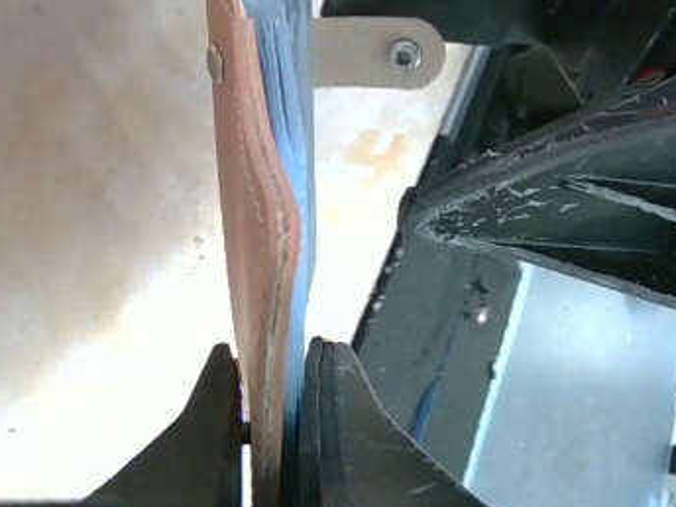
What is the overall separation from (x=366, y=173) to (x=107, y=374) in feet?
0.53

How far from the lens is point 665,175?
0.19 m

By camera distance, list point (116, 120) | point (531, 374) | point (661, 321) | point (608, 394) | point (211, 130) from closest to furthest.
point (116, 120), point (211, 130), point (531, 374), point (608, 394), point (661, 321)

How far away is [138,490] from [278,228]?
4.1cm

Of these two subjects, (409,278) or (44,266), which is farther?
(409,278)

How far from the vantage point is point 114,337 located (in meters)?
0.24

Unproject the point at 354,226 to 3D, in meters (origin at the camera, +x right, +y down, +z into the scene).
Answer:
(0.006, -0.011, 0.350)

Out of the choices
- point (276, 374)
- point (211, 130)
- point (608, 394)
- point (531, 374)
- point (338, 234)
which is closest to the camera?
point (276, 374)

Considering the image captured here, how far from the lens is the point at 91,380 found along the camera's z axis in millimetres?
231

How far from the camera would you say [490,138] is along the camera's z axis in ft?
1.45

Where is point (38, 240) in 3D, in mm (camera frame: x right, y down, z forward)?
(-78, -3, 216)

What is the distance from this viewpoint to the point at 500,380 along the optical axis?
0.46m

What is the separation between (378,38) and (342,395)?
0.14 m

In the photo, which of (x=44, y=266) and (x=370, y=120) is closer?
(x=44, y=266)

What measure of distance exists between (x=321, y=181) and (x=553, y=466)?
0.29 metres

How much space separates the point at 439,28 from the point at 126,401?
0.472ft

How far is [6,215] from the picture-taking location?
20.8 cm

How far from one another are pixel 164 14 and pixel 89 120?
47 mm

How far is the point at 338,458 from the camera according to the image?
0.10 metres

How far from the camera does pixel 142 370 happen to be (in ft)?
0.81

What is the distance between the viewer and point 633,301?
700mm

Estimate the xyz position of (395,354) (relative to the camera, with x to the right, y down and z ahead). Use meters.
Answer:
(0.025, 0.044, 0.373)
